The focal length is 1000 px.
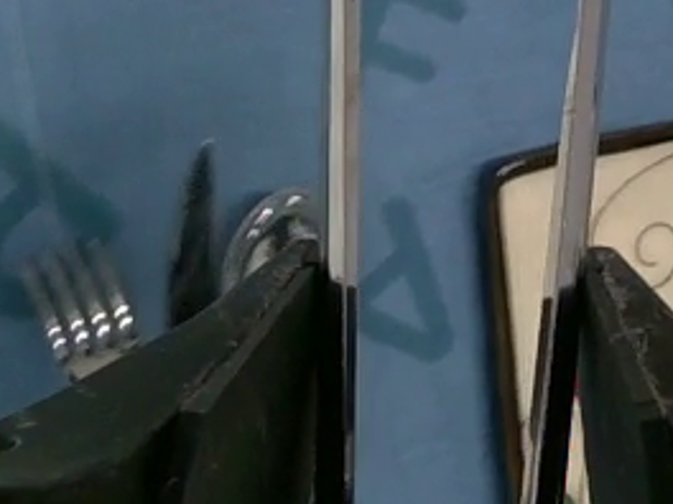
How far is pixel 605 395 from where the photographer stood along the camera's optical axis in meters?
0.121

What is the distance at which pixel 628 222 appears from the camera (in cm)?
35.6

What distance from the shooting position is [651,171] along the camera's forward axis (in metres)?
0.350

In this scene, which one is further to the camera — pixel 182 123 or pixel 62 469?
pixel 182 123

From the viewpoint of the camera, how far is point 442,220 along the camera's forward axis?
34.7 centimetres

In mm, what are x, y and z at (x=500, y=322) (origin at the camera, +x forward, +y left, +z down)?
(344, -57, 24)

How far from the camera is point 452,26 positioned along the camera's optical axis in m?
0.332

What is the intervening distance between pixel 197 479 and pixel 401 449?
0.918 feet

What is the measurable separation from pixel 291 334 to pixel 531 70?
239mm

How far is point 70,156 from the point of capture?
1.015 ft

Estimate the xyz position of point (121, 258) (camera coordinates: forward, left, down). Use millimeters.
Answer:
(321, 65, 1)

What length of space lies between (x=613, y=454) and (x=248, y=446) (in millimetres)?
40

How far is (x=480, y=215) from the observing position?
350 millimetres

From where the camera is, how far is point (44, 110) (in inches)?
11.98

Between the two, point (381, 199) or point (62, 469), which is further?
point (381, 199)

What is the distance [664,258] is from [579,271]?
0.247m

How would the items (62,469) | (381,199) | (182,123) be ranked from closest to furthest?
(62,469) < (182,123) < (381,199)

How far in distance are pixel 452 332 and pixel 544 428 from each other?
0.218 m

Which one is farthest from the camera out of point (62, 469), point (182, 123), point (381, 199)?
point (381, 199)

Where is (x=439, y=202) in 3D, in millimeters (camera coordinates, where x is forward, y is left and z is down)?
(345, -36, -17)

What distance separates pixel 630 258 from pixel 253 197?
14.1cm

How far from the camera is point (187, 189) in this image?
321 millimetres
